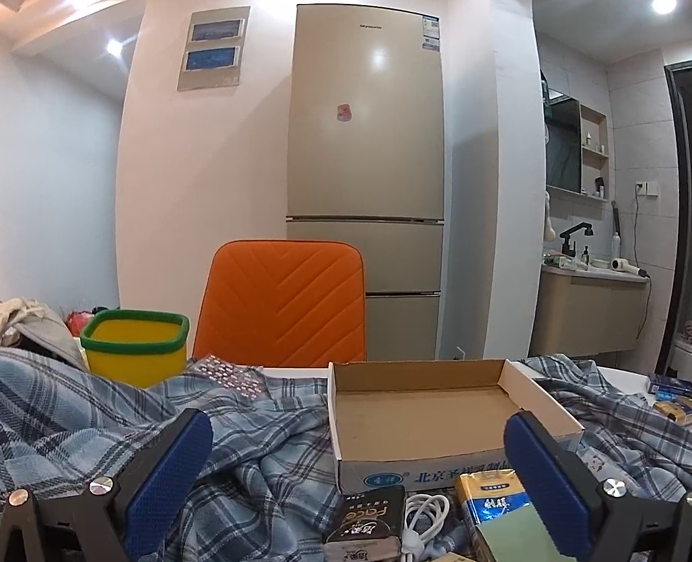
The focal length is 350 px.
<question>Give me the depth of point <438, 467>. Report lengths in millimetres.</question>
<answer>approx. 239 mm</answer>
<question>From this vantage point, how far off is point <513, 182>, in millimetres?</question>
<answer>approx. 1202 mm</answer>
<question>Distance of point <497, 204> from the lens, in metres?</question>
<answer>approx. 1.214 m</answer>
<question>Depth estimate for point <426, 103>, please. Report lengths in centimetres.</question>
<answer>approx. 104.9 cm</answer>
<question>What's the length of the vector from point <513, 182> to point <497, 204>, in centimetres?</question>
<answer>approx. 11.8 cm</answer>
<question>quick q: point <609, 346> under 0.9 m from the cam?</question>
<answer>no</answer>
